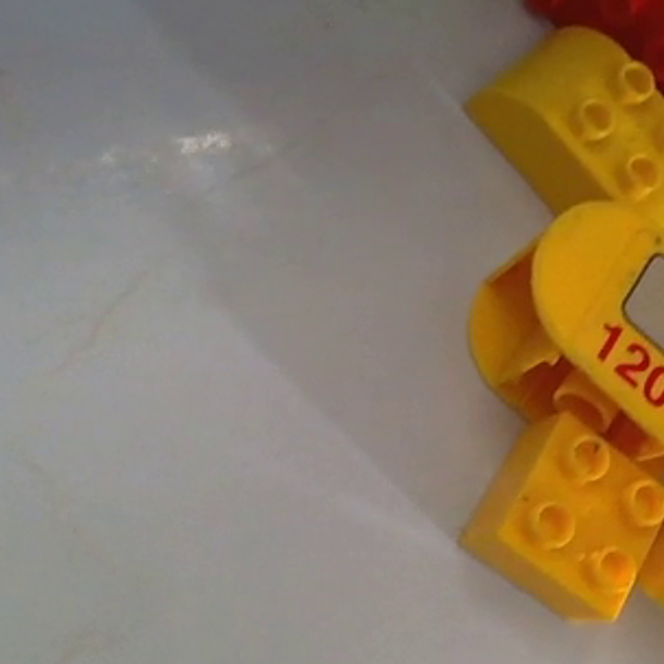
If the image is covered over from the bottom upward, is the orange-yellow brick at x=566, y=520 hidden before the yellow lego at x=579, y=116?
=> Yes
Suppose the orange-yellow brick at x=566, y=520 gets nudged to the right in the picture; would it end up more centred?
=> No
